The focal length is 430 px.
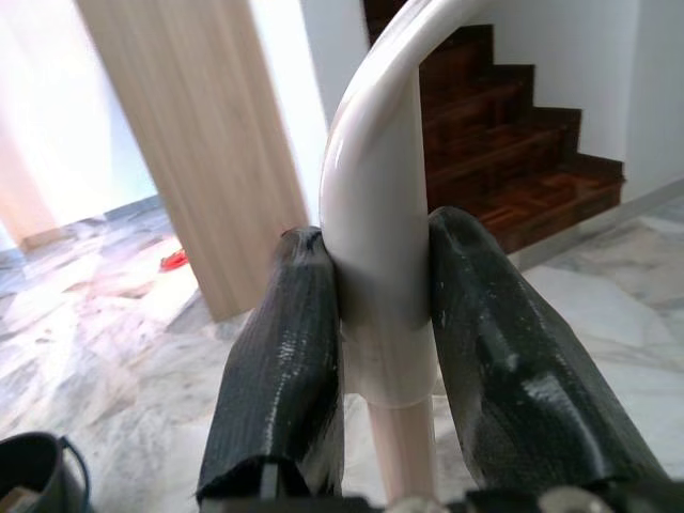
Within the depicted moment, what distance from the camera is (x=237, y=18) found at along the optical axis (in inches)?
48.12

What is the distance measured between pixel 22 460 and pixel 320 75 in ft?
3.390

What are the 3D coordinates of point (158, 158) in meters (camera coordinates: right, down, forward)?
(-0.548, -0.266, 1.275)

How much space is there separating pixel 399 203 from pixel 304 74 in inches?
41.24

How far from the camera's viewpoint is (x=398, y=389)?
0.333 feet

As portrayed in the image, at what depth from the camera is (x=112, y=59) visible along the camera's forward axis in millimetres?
1142

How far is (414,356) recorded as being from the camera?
3.75 inches

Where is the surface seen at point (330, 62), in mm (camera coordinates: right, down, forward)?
(-29, -419, 971)

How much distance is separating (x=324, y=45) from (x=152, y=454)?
3.518ft

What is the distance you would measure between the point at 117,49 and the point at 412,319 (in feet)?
4.364

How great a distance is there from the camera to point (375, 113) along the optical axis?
6.7 cm

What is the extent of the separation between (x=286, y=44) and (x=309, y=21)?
141 millimetres

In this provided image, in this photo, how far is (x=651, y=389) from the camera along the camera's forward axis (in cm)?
93.5

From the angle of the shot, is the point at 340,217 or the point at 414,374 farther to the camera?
the point at 414,374

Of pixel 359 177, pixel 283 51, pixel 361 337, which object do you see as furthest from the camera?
pixel 283 51

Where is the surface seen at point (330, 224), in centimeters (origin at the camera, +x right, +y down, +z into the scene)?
(-0.2, -0.4, 8.0)

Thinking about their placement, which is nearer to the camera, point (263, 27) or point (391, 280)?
point (391, 280)

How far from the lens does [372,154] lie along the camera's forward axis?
7.0cm

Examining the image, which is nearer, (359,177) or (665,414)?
(359,177)

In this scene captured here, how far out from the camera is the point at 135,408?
124.1 centimetres

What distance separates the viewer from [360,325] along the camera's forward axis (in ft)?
0.294

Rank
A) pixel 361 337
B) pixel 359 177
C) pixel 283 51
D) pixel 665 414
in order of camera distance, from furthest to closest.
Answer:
pixel 283 51 > pixel 665 414 > pixel 361 337 > pixel 359 177

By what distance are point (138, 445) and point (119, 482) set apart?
0.099 meters
